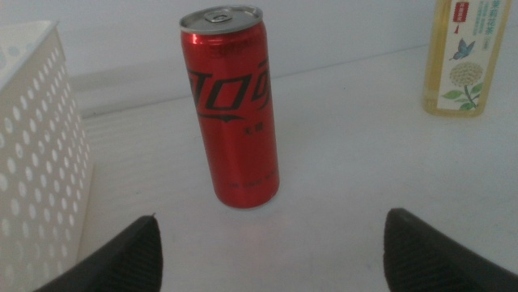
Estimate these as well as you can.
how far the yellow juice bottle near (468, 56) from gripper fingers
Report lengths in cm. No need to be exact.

About 32 cm.

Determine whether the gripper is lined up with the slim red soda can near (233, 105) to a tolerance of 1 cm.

no

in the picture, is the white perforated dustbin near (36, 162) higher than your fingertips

Yes.

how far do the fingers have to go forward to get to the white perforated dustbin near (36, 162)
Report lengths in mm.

112 mm.

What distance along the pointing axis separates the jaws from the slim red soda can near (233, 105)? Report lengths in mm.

126 mm.

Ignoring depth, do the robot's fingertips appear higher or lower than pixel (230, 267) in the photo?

In the photo, the robot's fingertips appear higher than pixel (230, 267).

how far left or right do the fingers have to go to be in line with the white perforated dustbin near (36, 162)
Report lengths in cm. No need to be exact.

14 cm left, more or less.

